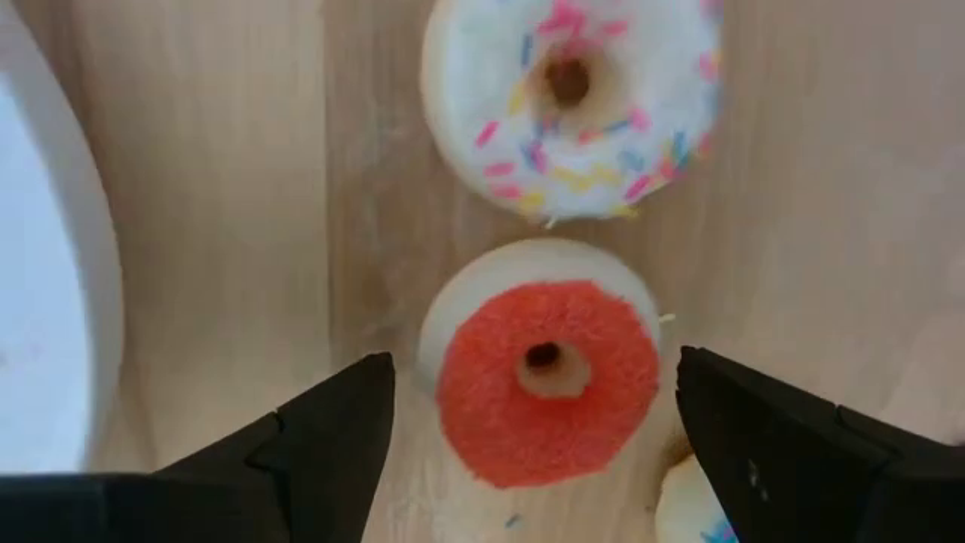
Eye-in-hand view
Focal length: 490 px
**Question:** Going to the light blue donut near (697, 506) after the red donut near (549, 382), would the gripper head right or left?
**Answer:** right

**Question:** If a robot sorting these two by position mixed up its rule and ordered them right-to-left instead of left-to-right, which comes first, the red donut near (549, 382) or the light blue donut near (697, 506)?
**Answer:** the light blue donut

